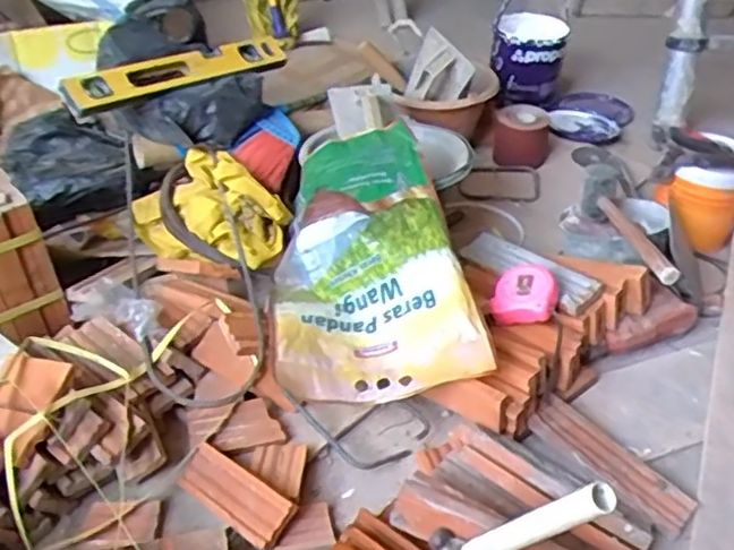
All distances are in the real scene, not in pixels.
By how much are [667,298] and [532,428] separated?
0.325 meters

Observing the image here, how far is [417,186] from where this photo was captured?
1.040 meters

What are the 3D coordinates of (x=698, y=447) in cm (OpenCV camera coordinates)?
(43.7, 22.8, 95.4)

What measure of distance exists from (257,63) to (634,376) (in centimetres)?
82.1

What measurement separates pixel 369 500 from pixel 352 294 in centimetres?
28.2

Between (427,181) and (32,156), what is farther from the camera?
(32,156)

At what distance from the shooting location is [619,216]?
118.9cm

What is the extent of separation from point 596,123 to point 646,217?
0.466 m

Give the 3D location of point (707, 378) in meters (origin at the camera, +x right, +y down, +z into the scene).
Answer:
(0.496, 0.151, 1.055)

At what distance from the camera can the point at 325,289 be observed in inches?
41.01

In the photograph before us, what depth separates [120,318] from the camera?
38.68 inches

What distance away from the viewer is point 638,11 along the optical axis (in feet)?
7.461

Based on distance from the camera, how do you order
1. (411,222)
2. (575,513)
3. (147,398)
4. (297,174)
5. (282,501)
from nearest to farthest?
(575,513), (282,501), (147,398), (411,222), (297,174)

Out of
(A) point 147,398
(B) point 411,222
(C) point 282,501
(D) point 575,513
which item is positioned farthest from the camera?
(B) point 411,222

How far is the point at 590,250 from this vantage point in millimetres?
1165

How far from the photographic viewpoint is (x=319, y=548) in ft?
2.702

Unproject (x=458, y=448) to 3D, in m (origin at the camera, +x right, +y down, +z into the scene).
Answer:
(0.112, 0.214, 0.888)

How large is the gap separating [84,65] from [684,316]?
3.744ft

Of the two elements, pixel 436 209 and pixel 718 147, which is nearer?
pixel 436 209

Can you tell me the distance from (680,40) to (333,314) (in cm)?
99.9

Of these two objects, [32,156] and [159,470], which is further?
[32,156]

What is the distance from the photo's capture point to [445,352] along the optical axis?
92.1 cm

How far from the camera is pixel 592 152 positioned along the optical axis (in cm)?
153.3
